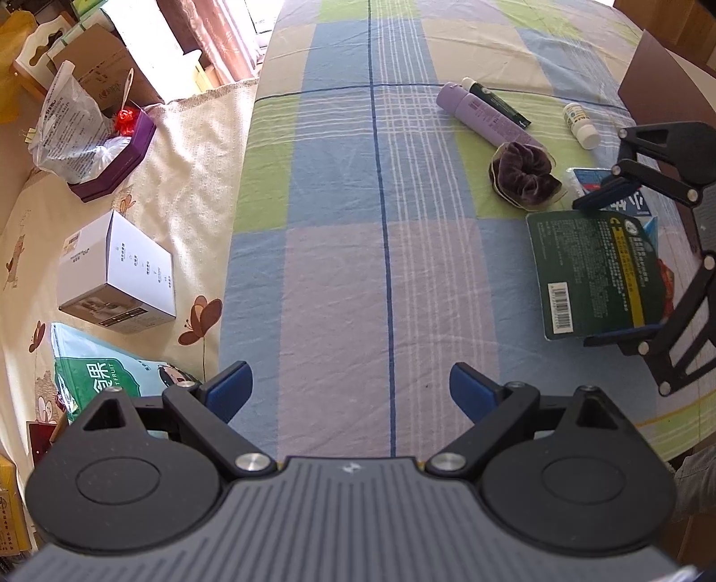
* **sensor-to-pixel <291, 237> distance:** 25.2 cm
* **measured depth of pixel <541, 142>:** 26.4 cm
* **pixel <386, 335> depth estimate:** 21.9 cm
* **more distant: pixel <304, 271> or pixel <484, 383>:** pixel <304, 271>
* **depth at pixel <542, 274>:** 19.2 cm
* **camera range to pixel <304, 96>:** 31.0 cm
